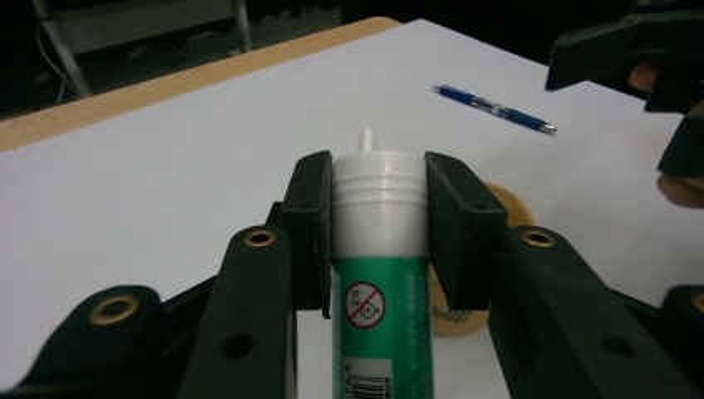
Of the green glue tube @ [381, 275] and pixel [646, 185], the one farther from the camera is pixel [646, 185].
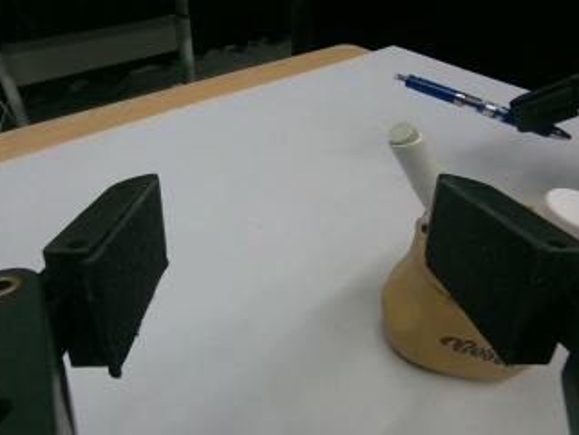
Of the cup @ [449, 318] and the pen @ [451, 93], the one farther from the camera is the pen.
